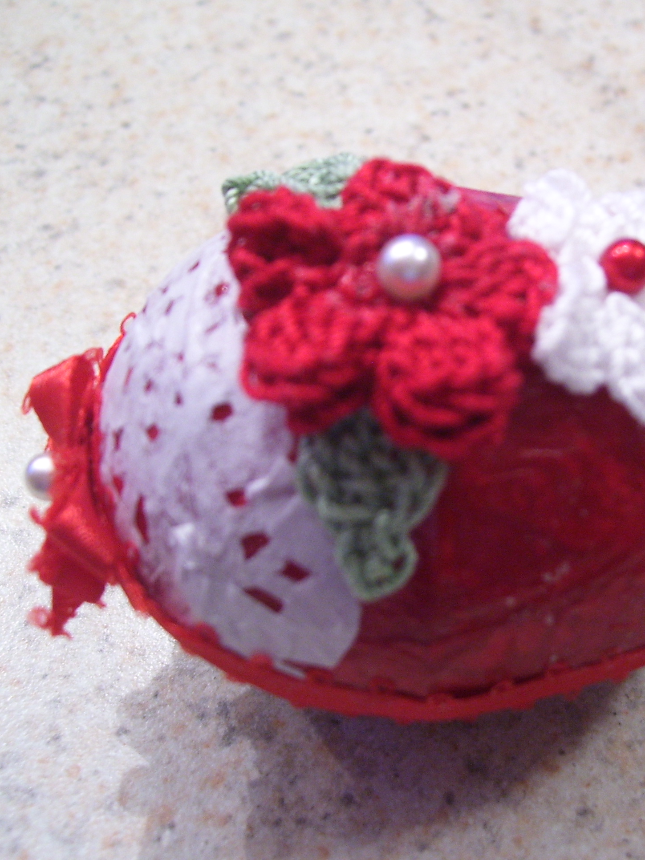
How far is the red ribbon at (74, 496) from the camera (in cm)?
15.4
